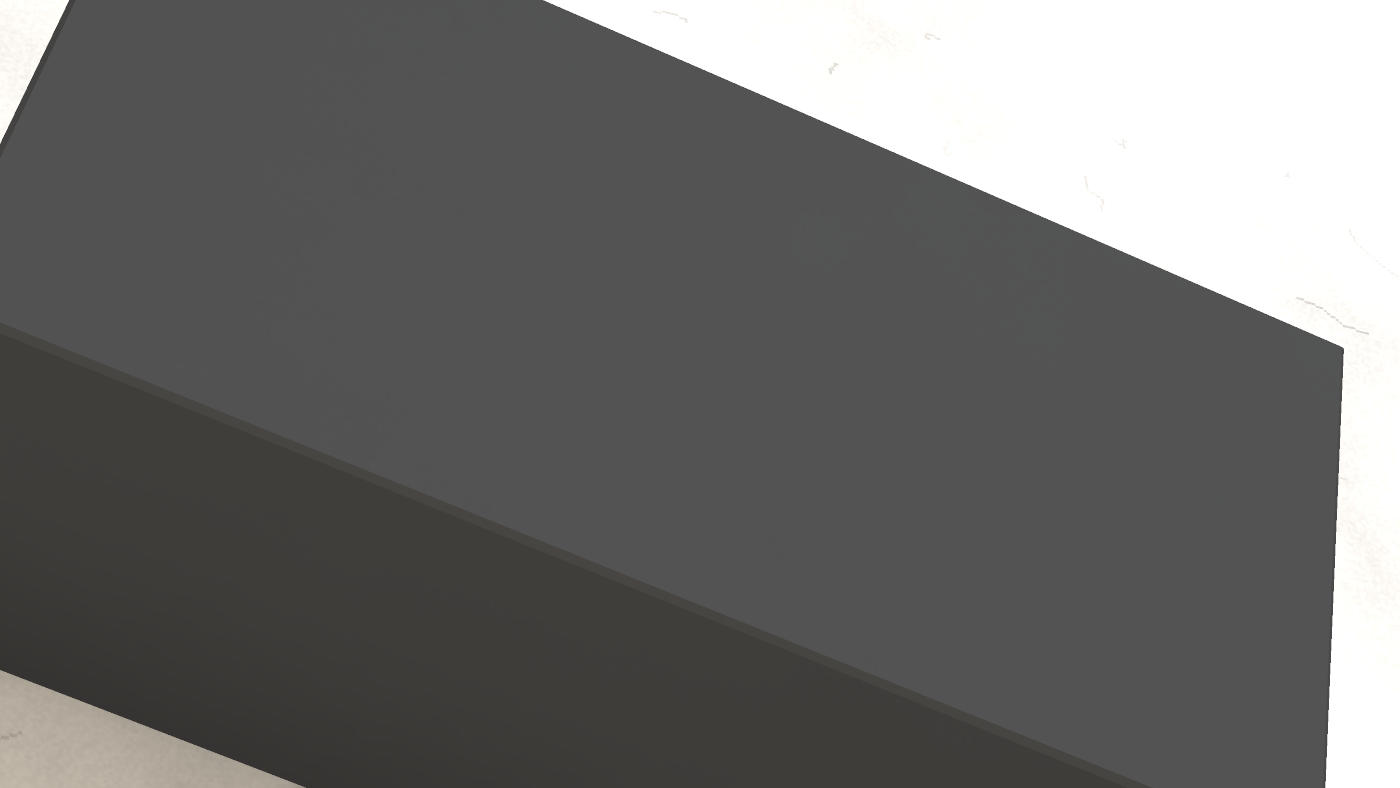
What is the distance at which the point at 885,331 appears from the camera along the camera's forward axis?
16.86 inches

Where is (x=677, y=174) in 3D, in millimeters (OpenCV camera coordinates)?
(-3, -29, 431)

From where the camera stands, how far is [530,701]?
1.325ft

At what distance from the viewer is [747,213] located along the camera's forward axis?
0.432m

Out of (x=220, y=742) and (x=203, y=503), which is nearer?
(x=203, y=503)

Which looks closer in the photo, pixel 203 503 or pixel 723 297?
pixel 203 503

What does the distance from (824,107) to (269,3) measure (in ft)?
0.491

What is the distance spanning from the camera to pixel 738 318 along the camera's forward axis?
419mm

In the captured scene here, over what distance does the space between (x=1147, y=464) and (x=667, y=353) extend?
69mm

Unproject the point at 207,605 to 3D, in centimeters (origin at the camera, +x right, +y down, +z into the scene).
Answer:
(-6.1, 2.6, 40.1)

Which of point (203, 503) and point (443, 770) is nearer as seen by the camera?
point (203, 503)

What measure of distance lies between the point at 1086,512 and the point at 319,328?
0.339 feet

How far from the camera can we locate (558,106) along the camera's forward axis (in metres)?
0.430

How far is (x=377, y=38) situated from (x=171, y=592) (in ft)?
0.256

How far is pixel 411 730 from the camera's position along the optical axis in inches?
16.23

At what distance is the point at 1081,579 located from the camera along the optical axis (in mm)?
414

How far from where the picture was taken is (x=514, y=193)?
1.368 ft

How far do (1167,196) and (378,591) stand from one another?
222mm

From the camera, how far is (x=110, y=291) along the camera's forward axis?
381 millimetres

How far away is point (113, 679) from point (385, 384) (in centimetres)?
5.9

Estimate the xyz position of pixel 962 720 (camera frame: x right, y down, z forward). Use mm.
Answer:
(32, 39, 393)
